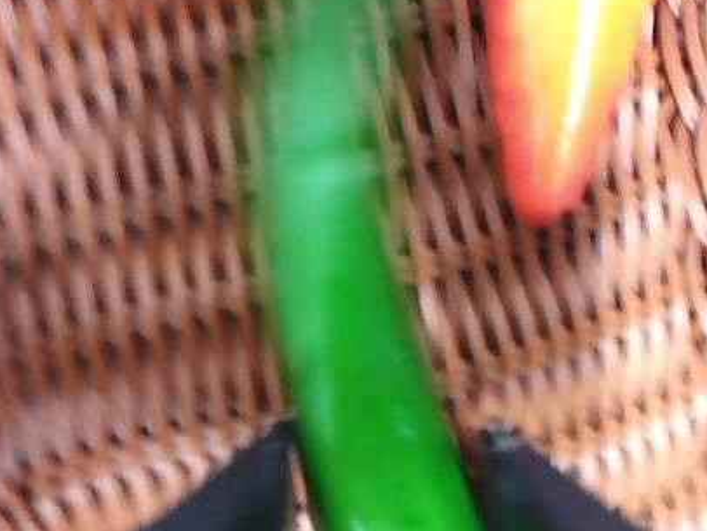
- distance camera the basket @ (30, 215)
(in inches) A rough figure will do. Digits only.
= 6
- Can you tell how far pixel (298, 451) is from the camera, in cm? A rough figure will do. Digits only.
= 12
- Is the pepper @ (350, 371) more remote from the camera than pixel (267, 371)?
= no
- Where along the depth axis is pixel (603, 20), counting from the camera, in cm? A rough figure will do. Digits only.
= 13
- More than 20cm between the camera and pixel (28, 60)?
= no
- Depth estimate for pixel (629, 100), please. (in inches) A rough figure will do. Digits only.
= 6
